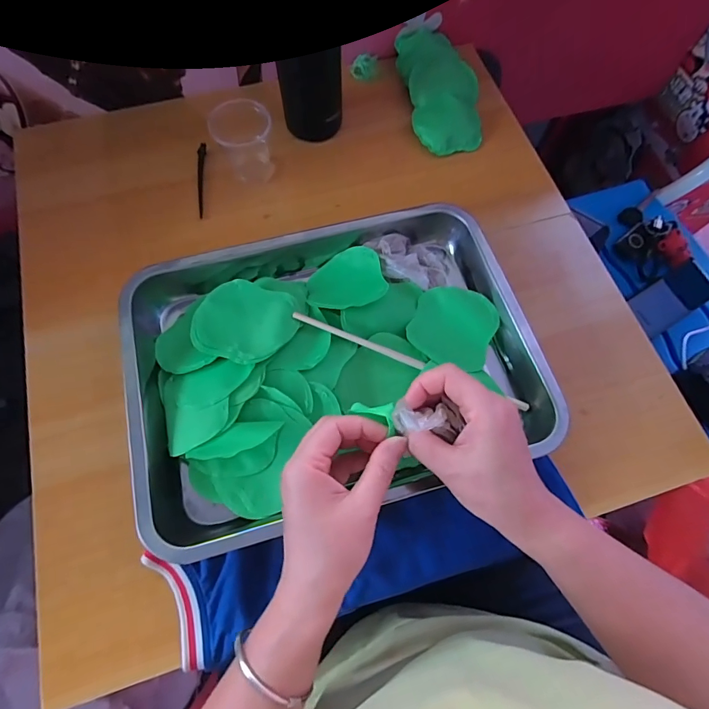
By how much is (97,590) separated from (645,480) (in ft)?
1.669

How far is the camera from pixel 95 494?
0.360 meters

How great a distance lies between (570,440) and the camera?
1.466 ft

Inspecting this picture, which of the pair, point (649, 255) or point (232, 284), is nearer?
point (232, 284)

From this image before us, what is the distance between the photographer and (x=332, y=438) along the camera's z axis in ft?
0.856

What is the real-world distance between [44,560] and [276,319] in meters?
0.270

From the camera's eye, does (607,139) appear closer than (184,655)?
No

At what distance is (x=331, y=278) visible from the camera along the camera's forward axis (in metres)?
0.419

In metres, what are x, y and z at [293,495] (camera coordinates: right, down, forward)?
(-0.037, 0.085, 0.247)

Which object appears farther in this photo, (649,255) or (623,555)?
(649,255)

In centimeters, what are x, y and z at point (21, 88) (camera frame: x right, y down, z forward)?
(-40.8, -32.6, 50.4)

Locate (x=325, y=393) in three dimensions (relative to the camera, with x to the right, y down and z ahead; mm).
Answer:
(-25, 33, 351)

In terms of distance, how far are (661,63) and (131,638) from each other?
1.371 m

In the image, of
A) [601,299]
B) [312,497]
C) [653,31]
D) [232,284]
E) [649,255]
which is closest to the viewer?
[312,497]

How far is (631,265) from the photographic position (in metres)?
0.579

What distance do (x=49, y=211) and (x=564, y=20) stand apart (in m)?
1.294

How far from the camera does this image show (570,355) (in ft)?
1.466

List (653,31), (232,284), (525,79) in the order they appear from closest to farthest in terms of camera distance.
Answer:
(232,284) < (653,31) < (525,79)

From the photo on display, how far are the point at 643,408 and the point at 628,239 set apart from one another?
30.4cm

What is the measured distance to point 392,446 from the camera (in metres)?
0.268

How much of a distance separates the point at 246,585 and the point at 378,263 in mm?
308

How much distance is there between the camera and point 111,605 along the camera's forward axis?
333 mm

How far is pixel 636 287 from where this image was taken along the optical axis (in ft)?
1.870
